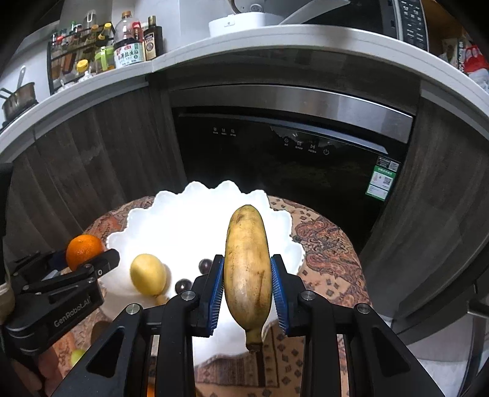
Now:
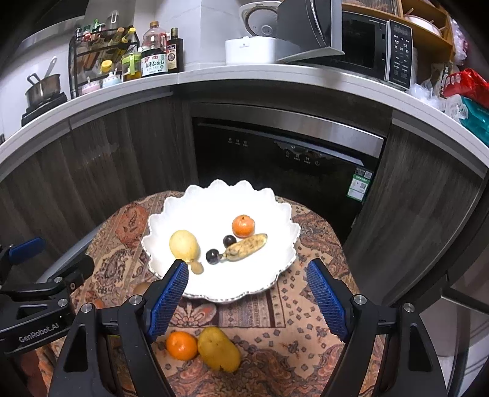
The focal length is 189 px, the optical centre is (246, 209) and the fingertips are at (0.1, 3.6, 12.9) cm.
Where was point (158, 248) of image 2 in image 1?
[117, 278]
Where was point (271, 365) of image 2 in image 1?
out of view
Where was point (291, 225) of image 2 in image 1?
[291, 245]
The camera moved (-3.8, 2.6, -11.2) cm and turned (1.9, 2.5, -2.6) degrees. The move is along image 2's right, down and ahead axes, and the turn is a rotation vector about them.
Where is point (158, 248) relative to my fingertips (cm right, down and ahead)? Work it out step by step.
Same point in image 1: (117, 278)
Lens distortion: too large to triangulate
Depth ≈ 31.7 cm
Right of the camera ≈ -16.3 cm
Down from the camera ≈ 7.1 cm
Offset = (right, down, depth) − fingertips = (-16.3, 7.1, 31.7) − (0.1, 3.6, 12.9) = (-16.4, 3.5, 18.8) cm
Between the fingers? no
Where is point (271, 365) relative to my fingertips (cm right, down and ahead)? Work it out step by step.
Same point in image 1: out of view, so can't triangulate
Depth ≈ 20.1 cm
Right of the camera ≈ 3.5 cm
Down from the camera ≈ 22.2 cm
Offset = (right, down, depth) − fingertips = (3.5, 22.2, 20.1) − (0.1, 3.6, 12.9) = (3.4, 18.6, 7.2) cm
Between the fingers? no
